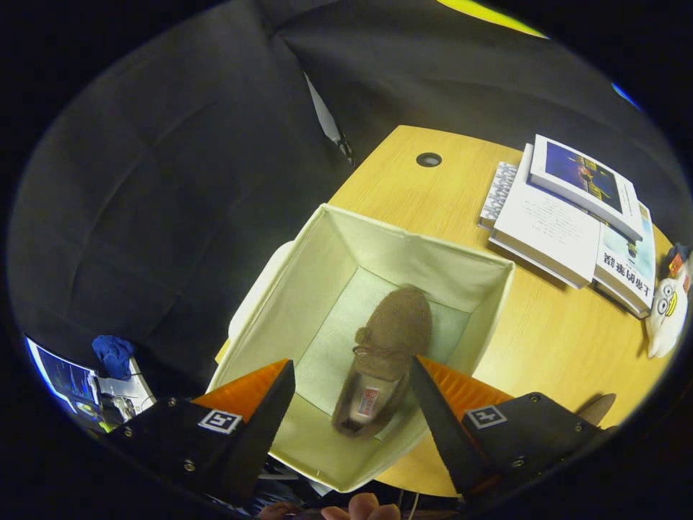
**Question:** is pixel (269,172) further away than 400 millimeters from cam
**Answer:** yes

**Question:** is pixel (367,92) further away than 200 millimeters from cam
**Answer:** yes

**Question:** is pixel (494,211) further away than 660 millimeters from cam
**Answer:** no

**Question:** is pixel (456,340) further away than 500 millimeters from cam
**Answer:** no

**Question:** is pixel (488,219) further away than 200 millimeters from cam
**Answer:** yes

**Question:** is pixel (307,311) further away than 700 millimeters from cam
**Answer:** no

